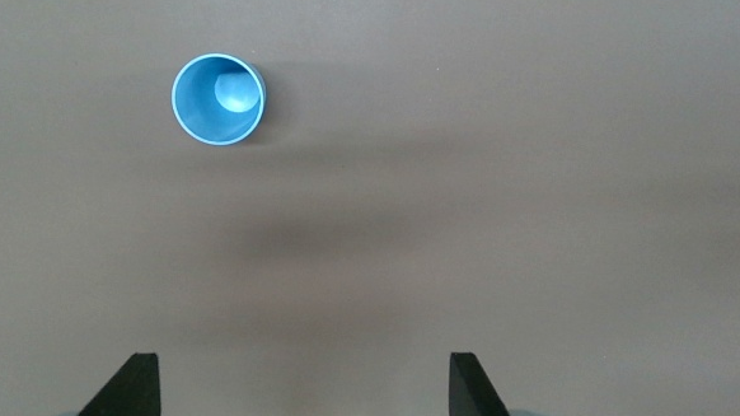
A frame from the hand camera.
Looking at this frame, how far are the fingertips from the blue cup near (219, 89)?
41.0 centimeters.
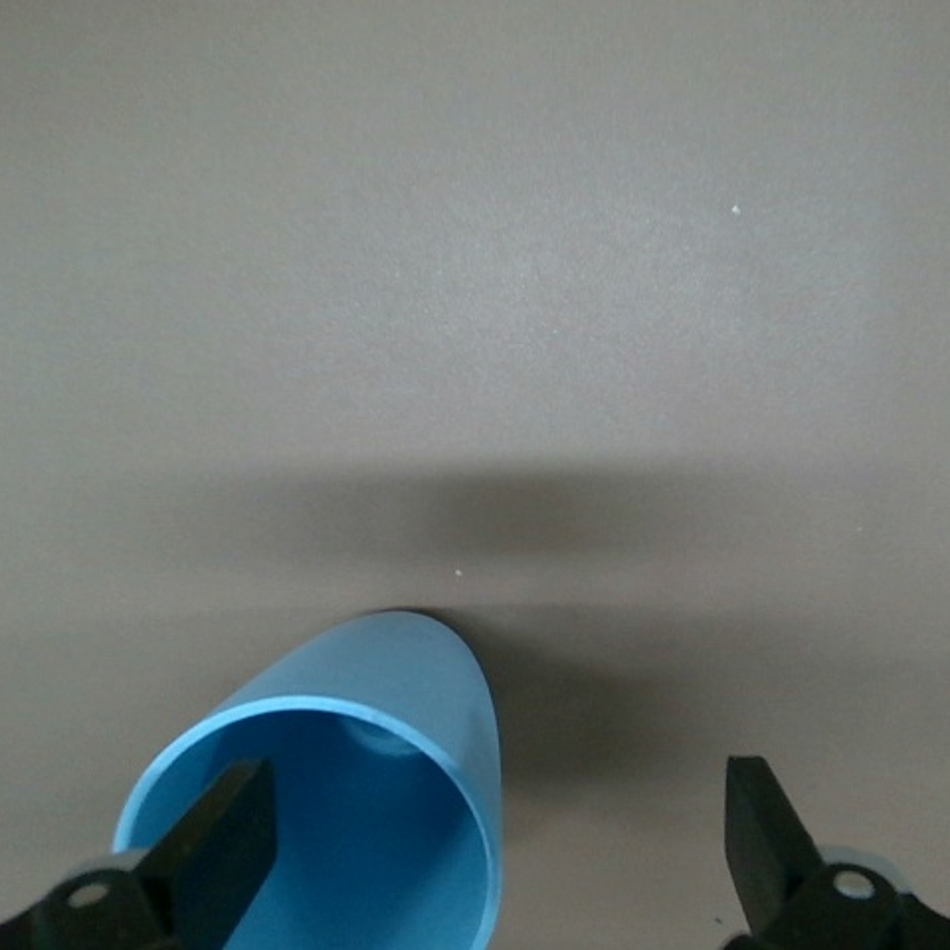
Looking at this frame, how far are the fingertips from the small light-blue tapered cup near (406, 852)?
8.1 centimeters.
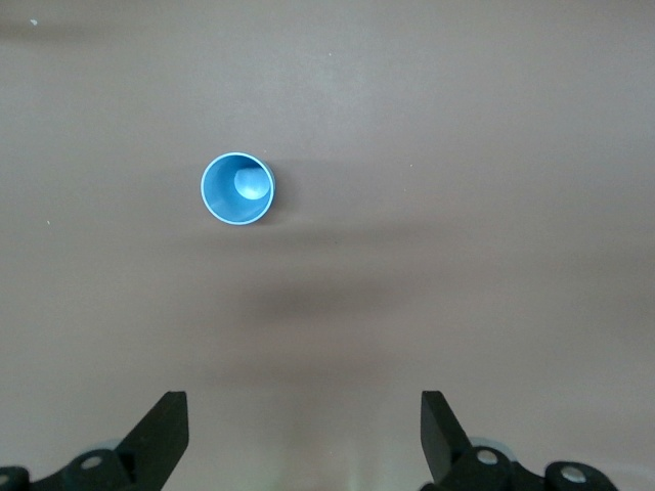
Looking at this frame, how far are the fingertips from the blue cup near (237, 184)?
41.6 centimeters.
